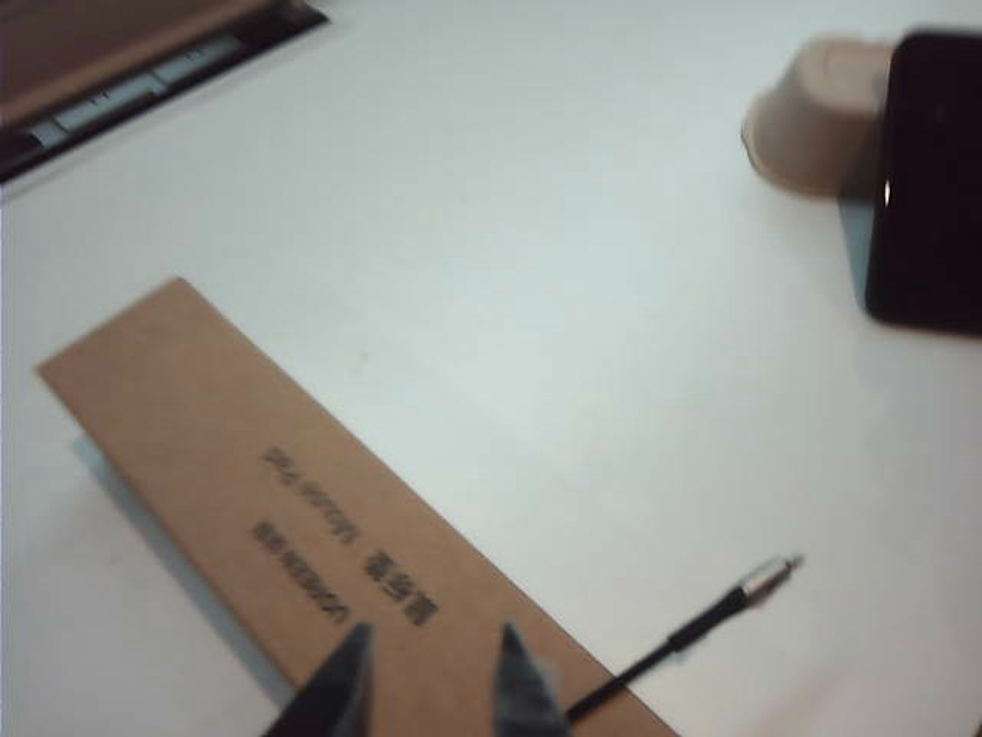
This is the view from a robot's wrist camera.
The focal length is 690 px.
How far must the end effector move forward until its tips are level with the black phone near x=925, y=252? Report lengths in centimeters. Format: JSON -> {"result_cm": 27.8}
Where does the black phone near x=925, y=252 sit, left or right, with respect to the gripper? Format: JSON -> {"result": "right"}
